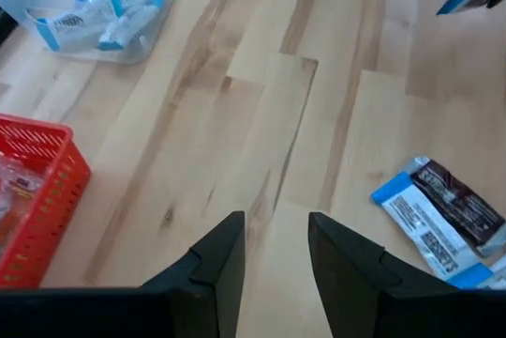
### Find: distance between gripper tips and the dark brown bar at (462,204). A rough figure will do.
approx 20 centimeters

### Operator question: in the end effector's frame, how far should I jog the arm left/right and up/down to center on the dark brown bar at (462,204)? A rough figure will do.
right by 15 centimeters, down by 5 centimeters

